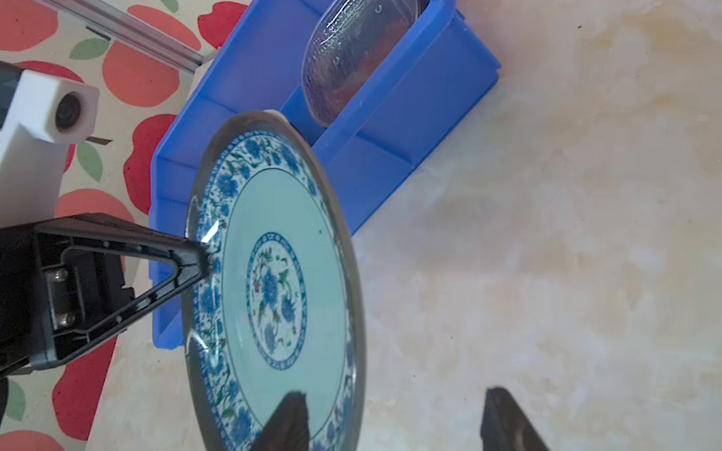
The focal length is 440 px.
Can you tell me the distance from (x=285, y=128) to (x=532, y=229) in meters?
0.182

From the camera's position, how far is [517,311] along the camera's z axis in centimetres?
27.5

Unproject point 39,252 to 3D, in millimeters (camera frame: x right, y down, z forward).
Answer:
(-154, 11, 226)

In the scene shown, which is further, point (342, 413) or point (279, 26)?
point (279, 26)

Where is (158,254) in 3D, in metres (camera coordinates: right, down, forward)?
(-0.104, 0.013, 0.238)

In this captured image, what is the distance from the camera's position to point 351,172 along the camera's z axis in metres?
0.327

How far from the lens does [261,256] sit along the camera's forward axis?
0.211m

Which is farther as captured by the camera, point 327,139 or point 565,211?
point 327,139

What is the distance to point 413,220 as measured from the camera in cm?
35.1

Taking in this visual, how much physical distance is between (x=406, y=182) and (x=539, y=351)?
6.34 inches

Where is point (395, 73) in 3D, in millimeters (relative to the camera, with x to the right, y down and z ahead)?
(22, -90, 264)

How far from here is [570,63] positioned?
27.9 centimetres

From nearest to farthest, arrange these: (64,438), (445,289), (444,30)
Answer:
1. (444,30)
2. (445,289)
3. (64,438)

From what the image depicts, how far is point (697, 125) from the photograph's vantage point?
0.722 ft

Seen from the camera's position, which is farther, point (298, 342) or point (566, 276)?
point (566, 276)

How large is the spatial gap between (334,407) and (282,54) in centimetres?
41.0

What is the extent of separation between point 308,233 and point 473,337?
6.44 inches

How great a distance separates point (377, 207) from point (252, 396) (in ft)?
0.643

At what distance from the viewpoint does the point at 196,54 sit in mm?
837

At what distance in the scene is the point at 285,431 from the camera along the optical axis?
0.085 metres

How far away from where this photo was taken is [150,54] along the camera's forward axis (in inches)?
32.21

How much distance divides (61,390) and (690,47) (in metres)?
0.898

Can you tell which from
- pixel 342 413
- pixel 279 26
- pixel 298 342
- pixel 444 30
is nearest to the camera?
pixel 342 413
